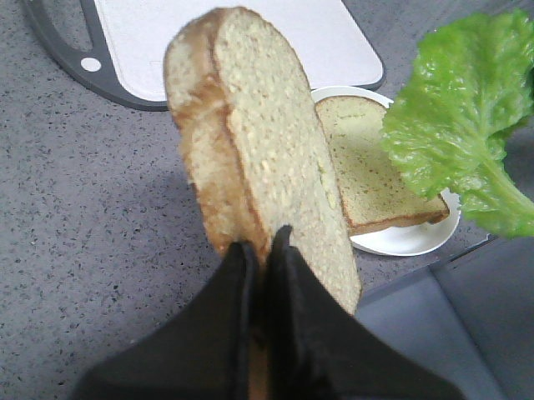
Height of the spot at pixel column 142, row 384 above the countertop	0.22 metres
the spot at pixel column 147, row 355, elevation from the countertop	0.21 metres
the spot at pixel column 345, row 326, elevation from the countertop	0.21 metres
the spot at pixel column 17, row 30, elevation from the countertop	0.00 metres
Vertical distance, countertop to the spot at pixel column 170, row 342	0.21 metres
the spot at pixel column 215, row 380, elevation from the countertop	0.22 metres
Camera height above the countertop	0.28 metres
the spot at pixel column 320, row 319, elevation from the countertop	0.21 metres
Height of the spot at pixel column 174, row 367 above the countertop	0.21 metres
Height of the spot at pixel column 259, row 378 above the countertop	0.16 metres
